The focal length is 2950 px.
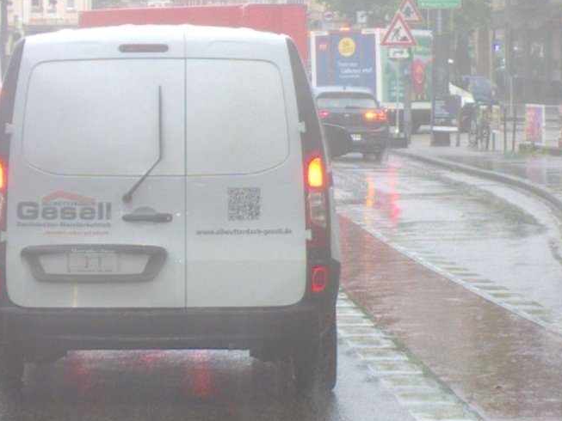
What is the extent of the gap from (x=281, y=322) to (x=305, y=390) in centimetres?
37

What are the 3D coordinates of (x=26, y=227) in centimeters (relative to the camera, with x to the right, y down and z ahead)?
(-117, 8, 1351)

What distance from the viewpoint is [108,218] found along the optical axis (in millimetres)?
13433

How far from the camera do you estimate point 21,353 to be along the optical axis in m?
13.5

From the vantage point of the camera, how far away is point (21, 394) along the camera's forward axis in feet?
44.3

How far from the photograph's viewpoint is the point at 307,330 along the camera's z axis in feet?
44.2

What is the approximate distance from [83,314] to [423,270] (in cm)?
5086

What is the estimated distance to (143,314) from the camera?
1346 cm

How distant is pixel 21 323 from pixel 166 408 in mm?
769

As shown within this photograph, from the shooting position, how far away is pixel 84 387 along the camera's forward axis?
44.3ft

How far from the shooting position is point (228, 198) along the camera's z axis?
13.5 m

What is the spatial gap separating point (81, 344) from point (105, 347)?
12cm

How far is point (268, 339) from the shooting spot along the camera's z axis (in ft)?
44.2

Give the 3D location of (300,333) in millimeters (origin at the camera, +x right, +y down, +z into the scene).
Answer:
(88, 560, 13498)

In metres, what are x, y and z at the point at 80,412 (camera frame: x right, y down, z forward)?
(-0.91, 0.92, 13.46)

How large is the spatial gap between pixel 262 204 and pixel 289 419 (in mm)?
1000

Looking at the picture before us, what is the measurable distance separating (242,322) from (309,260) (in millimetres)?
431

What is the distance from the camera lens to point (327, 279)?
13.4 metres
